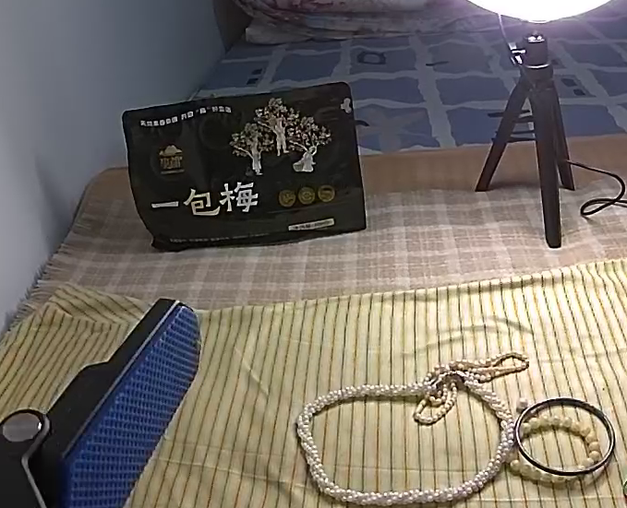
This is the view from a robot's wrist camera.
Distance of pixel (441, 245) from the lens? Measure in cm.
About 55.2 centimetres
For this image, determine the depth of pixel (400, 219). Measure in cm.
About 59.8 centimetres
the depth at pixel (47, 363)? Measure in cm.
About 46.6 centimetres
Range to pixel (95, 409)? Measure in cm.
About 8.6 centimetres
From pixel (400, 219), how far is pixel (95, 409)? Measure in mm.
About 532 millimetres
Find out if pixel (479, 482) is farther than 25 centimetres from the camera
Yes
